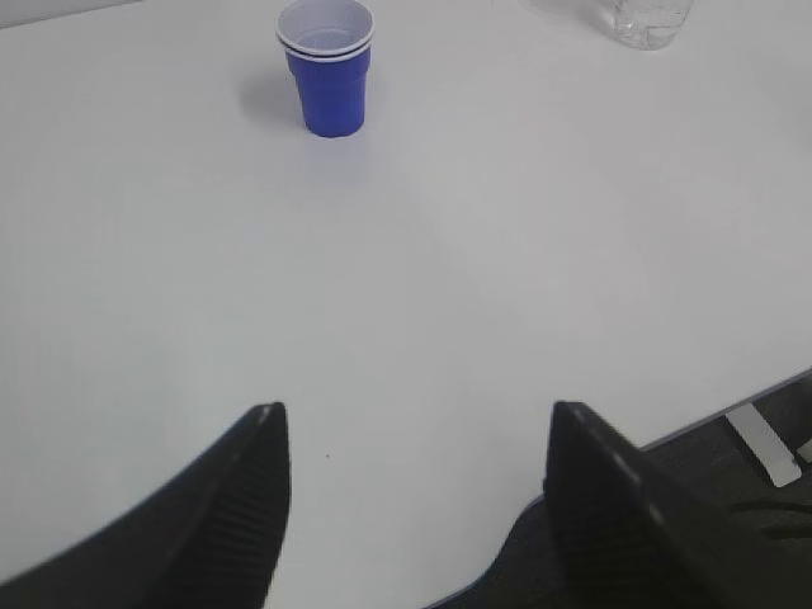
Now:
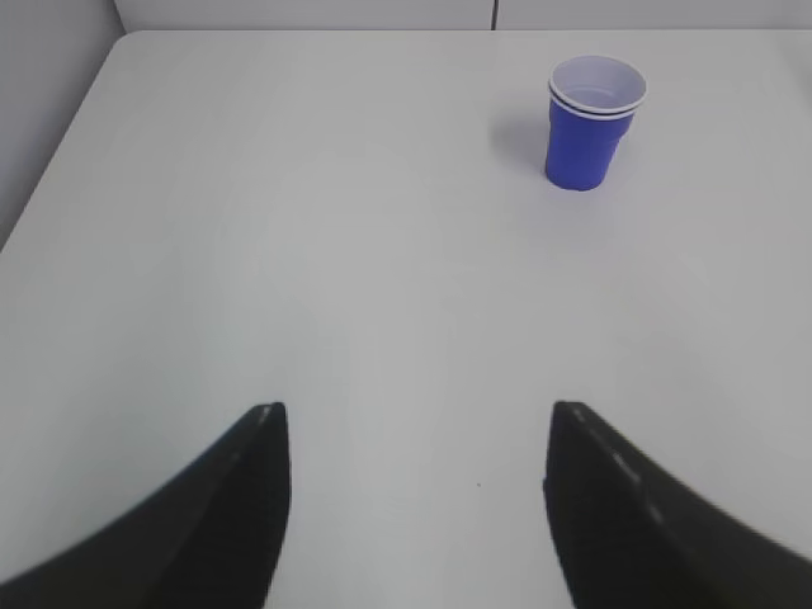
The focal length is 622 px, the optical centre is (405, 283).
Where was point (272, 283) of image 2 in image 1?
[39, 332]
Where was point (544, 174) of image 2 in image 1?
[306, 127]
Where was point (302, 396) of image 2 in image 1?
[116, 443]
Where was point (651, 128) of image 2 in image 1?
[394, 56]
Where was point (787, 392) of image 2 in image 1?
[570, 271]
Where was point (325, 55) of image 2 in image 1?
[21, 52]
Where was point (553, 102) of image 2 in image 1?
[289, 53]
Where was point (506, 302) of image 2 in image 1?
[306, 270]
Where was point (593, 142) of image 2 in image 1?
[341, 85]
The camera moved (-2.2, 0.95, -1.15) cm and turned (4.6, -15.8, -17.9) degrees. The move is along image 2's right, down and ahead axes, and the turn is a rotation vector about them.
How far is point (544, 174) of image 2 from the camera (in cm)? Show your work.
Match in image 1: (306, 127)
Lens distortion: small
Corrected for the turn = (306, 127) rotated by (-4.6, 15.8, 17.9) degrees = (521, 182)
Parallax in x = 521 − 544 = -23 px
Pixels from centre = 521 − 405 = 116 px
Depth = (focal length × move right − pixels from centre × move ahead) / parallax = (622 × (-2.2) − 116 × (-1.15)) / (-23) = (-1368.4 − (-133.4)) / (-23) = -1235 / (-23) = 53.7 cm
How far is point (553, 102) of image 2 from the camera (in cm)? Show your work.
Match in image 1: (289, 53)
Lens distortion: small
Corrected for the turn = (289, 53) rotated by (-4.6, 15.8, 17.9) degrees = (527, 110)
Parallax in x = 527 − 553 = -26 px
Pixels from centre = 527 − 405 = 122 px
Depth = (focal length × move right − pixels from centre × move ahead) / parallax = (622 × (-2.2) − 122 × (-1.15)) / (-26) = (-1368.4 − (-140.3)) / (-26) = -1228.1 / (-26) = 47.2 cm
